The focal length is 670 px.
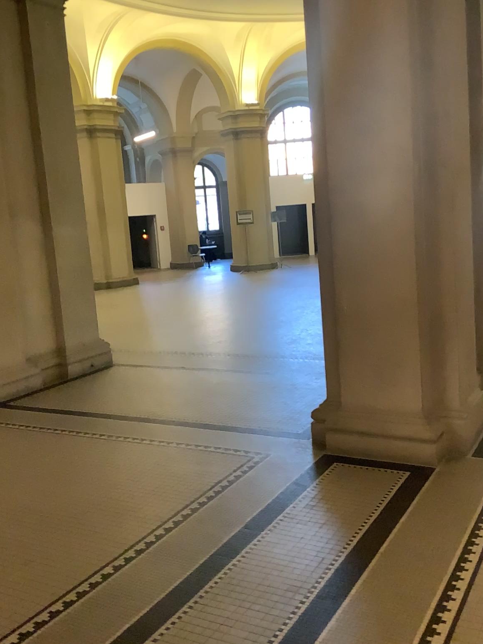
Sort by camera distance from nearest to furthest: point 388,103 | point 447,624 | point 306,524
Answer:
point 447,624
point 306,524
point 388,103

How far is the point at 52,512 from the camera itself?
3.78 m

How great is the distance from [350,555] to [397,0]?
306cm

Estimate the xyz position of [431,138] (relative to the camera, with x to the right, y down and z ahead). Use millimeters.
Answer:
(1140, -1098, 3948)

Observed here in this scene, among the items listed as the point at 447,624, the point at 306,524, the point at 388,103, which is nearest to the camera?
the point at 447,624

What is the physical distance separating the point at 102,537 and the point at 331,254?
2155 mm

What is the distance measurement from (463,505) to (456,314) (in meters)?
1.23

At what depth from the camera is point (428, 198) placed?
400cm

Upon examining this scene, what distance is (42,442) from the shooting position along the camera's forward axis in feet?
16.4

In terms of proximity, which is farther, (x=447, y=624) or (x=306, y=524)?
(x=306, y=524)

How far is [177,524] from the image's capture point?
11.5 ft

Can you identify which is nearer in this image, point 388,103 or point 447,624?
point 447,624

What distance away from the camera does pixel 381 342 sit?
419cm

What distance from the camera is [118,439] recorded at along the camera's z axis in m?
4.93

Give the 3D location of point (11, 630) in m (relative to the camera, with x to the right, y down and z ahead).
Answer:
(-0.89, 1.20, 2.64)

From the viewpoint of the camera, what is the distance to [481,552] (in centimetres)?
298

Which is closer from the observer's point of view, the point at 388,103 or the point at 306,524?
the point at 306,524

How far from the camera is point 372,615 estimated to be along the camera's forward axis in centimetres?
260

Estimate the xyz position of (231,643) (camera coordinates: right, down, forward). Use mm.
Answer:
(-38, 1188, 2508)

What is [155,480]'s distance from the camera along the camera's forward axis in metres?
4.13

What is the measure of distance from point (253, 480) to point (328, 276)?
4.46ft

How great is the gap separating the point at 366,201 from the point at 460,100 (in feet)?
2.72

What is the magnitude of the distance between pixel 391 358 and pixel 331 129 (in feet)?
4.84
